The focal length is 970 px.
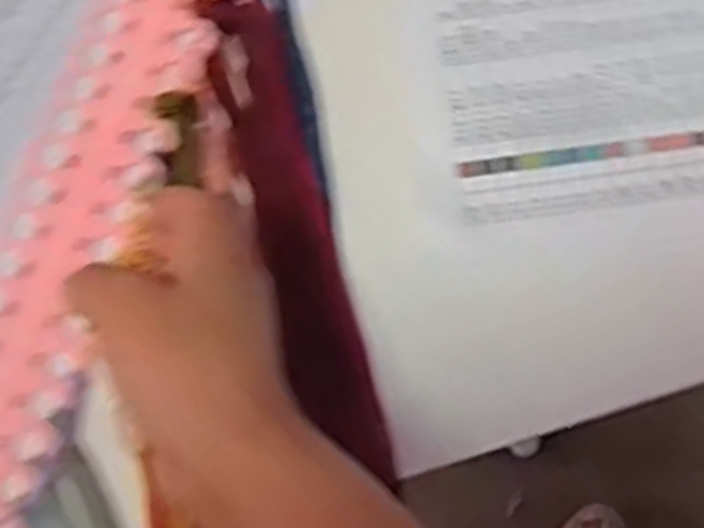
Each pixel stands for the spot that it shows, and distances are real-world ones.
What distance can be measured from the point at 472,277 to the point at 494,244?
0.052 ft

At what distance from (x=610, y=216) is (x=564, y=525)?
93.4 centimetres

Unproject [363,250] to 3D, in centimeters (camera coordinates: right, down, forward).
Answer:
(0.7, -0.6, 39.6)

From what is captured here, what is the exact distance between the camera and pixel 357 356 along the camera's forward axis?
384 mm

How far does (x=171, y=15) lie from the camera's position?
429 mm

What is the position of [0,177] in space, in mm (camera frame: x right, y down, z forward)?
(-143, -38, 426)

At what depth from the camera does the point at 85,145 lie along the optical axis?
1.384 ft

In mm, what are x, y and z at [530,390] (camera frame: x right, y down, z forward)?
(70, 48, 378)

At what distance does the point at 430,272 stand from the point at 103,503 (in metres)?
0.15

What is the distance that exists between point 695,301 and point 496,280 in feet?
0.26

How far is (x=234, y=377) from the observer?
0.975 feet

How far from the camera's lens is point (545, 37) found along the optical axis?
0.41m

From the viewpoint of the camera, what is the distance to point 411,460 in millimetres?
380

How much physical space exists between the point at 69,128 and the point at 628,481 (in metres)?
1.01

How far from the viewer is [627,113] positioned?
39.1 centimetres

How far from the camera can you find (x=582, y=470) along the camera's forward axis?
1.24m

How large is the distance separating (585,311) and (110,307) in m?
0.18

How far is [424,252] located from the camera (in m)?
0.39
